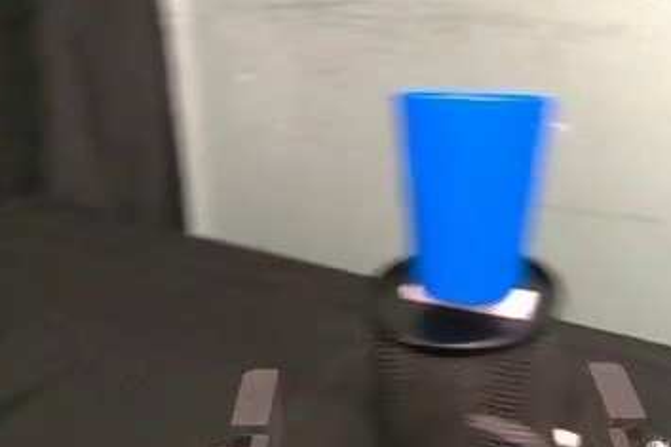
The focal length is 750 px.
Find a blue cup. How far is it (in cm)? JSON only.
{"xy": [474, 145], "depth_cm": 28.0}
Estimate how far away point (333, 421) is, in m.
0.395
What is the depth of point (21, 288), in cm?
56.2
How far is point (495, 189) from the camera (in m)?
0.285
